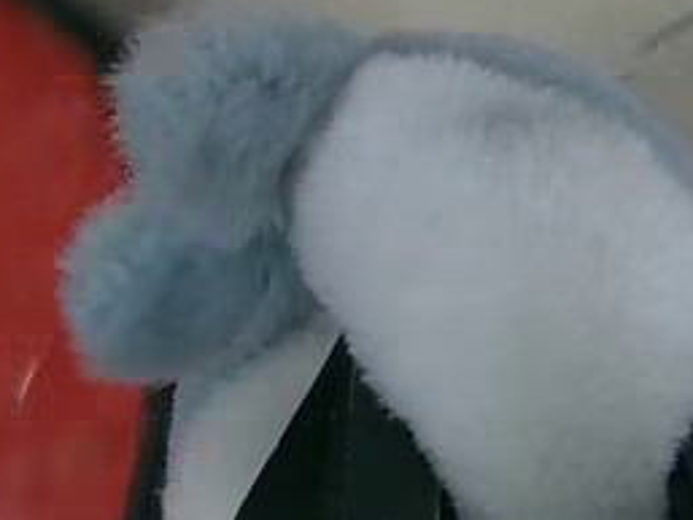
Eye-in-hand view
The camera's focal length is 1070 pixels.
| depth of the surface at (381, 249) | 7.0 centimeters |
| the surface at (422, 76) distance from lens | 7.6 centimeters |
| the surface at (306, 486) / the fluffy grey-and-white soft toy located at (454, 260) distance | 1.7 centimeters |
| distance from the surface at (608, 219) to the surface at (478, 348) | 1.2 centimeters |
